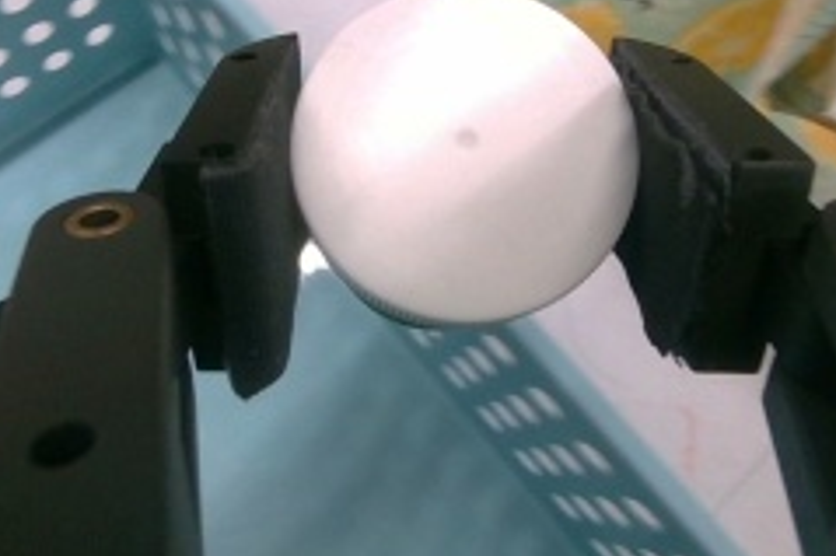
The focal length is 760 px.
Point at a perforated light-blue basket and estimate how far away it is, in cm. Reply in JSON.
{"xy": [50, 19], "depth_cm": 21.7}
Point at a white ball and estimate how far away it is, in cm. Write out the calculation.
Location: (466, 148)
Edges: (294, 180), (630, 128)
Span in the image = √((630 - 294)² + (180 - 128)²) = 340 px
Actual span ≈ 3.7 cm
Distance = focal length · actual span / span in the image = 760 · 3.7 / 340 = 8.3 cm
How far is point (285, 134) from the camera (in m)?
0.086
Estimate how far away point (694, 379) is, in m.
0.240
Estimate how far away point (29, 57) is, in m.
0.222
